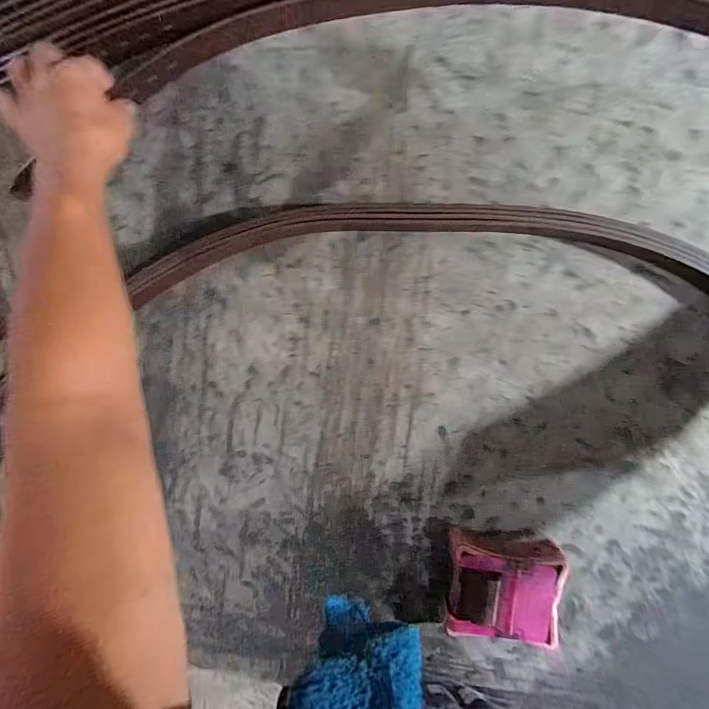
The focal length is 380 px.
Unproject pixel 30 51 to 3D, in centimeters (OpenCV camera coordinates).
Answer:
(-29.3, -27.4, 34.3)

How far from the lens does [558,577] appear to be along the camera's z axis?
1.272 ft

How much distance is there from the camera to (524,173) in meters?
0.384

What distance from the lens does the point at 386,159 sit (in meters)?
0.393

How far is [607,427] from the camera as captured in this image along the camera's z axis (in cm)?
40.4

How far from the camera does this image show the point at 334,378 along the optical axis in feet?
1.395

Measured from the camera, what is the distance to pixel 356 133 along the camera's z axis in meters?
0.393

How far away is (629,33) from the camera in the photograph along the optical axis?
362mm

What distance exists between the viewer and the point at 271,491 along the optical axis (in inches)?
17.31

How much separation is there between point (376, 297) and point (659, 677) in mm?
517

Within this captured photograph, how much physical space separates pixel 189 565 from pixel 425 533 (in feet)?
0.922

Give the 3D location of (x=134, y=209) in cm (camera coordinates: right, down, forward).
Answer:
(-24.7, -16.3, 42.7)

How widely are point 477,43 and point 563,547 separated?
532mm

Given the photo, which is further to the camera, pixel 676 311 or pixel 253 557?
pixel 253 557

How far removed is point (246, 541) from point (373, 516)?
0.154 m

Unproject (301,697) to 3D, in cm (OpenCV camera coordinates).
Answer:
(-2.5, 16.1, 17.8)

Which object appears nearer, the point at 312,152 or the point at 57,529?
the point at 57,529

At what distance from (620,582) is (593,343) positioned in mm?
262

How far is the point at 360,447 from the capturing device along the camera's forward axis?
42.8 cm

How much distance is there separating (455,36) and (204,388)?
450mm
